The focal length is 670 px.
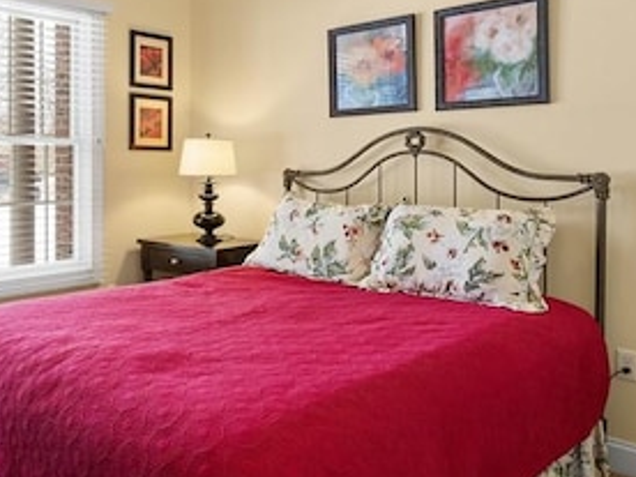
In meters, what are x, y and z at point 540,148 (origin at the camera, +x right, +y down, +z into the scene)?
(0.88, -0.39, 3.07)

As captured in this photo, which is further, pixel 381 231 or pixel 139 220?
pixel 139 220

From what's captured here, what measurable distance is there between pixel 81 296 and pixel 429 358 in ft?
3.93

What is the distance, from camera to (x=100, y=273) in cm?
363

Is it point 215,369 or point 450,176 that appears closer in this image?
point 215,369

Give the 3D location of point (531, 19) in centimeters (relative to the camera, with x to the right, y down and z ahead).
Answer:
(86, -93, 300)

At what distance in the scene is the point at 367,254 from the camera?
119 inches

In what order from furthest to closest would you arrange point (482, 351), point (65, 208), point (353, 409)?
point (65, 208), point (482, 351), point (353, 409)

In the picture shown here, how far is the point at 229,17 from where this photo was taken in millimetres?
3925

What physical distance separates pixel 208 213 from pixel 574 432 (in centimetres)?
199

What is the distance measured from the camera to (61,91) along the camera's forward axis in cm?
338

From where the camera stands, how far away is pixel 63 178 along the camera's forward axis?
3471 millimetres

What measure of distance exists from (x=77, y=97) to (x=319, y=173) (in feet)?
4.52

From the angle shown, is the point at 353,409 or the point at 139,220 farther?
the point at 139,220

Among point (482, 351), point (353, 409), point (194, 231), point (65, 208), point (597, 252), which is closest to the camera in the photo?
point (353, 409)

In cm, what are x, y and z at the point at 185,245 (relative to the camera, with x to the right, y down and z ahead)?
(-71, 4, 358)

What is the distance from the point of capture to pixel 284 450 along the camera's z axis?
1.39m

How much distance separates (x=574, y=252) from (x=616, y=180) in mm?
323

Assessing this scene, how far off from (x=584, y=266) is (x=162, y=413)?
209 cm

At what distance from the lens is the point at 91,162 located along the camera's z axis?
3.52 m

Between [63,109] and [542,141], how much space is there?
231 cm

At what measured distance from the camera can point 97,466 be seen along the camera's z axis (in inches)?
56.8

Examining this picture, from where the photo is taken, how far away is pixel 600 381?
107 inches
